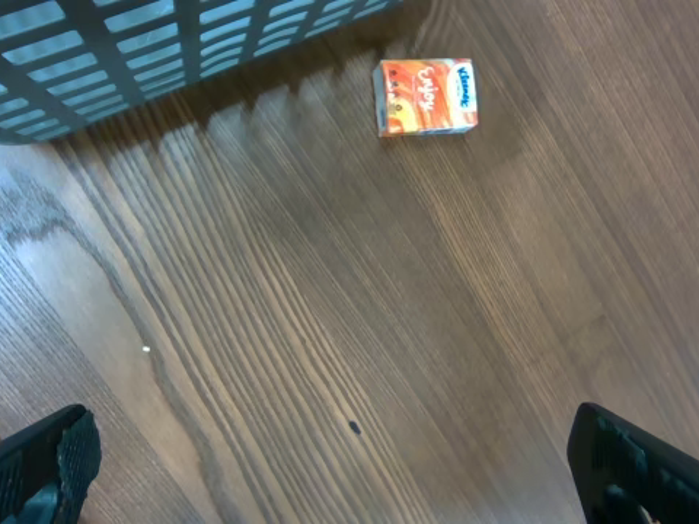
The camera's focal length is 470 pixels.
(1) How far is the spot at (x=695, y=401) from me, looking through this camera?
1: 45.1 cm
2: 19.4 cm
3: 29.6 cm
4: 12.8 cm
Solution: 1
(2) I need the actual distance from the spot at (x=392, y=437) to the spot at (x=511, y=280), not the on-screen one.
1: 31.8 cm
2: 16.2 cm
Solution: 2
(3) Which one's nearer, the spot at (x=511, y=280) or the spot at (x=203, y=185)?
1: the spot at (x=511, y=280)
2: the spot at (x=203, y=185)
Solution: 2
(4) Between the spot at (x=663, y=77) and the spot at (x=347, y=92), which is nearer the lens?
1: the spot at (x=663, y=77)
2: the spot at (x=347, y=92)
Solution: 2
